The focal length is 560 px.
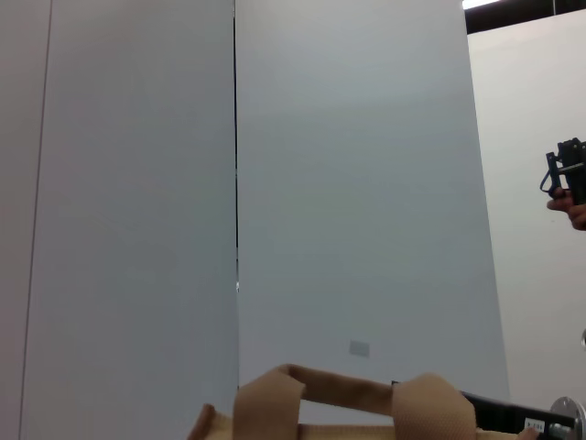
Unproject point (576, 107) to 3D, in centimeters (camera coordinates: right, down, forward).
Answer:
(145.5, -57.8, 283.1)

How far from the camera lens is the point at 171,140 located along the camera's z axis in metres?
0.852

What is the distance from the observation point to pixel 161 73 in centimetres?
84.8

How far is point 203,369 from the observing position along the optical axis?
856mm

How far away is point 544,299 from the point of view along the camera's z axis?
254.5cm

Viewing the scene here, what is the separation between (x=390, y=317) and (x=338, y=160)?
0.898ft

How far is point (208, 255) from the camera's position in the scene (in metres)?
0.904

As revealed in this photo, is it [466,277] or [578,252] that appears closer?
[466,277]

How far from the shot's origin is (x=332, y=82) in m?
0.971

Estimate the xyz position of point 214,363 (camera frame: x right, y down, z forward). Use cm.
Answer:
(-11.4, 22.2, 88.3)

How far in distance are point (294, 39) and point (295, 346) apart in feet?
1.778

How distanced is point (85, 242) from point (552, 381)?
235.3cm

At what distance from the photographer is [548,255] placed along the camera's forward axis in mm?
2600

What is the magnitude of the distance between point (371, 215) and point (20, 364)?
1.796ft

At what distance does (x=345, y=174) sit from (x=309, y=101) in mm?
153

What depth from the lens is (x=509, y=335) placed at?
8.505 feet

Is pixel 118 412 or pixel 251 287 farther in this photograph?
pixel 251 287

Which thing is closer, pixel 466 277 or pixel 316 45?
pixel 466 277

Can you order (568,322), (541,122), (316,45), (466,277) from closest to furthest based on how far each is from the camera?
(466,277) → (316,45) → (568,322) → (541,122)

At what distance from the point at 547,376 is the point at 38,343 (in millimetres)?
2396

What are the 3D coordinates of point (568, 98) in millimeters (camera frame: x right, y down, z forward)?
(1431, -632, 2868)

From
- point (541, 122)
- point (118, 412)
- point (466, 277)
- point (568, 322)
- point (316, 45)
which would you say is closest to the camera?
point (118, 412)

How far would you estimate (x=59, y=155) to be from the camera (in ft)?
2.152
